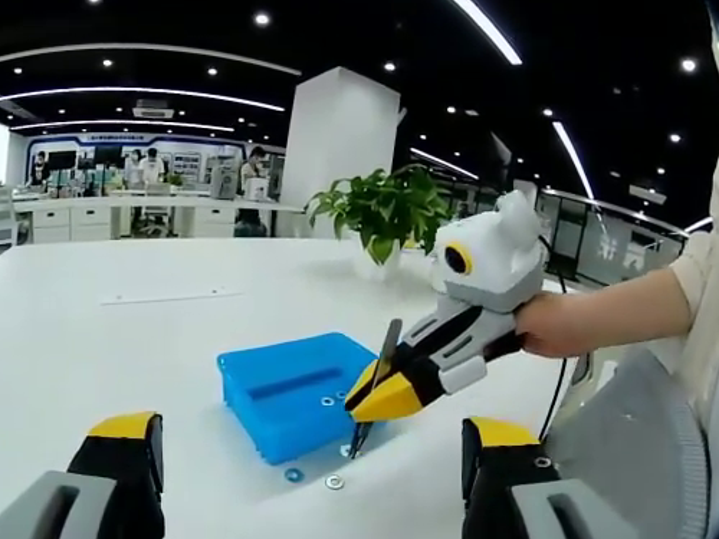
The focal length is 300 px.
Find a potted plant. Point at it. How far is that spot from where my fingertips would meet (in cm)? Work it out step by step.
Where the fingertips would meet: at (325, 414), depth ~ 11.6 cm
Potted plant: at (384, 209), depth ~ 69.9 cm
Forward = object depth - fingertip depth = 69.9 - 11.6 = 58.3 cm
Right of the fingertips ~ 15.7 cm
Down from the fingertips ~ -20.9 cm
Total distance = sqrt(forward**2 + right**2 + down**2) = sqrt(58.3**2 + 15.7**2 + (-20.9)**2) = 63.9 cm
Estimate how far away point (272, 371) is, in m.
0.32
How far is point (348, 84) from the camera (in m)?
2.73
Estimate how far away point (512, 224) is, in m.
0.17
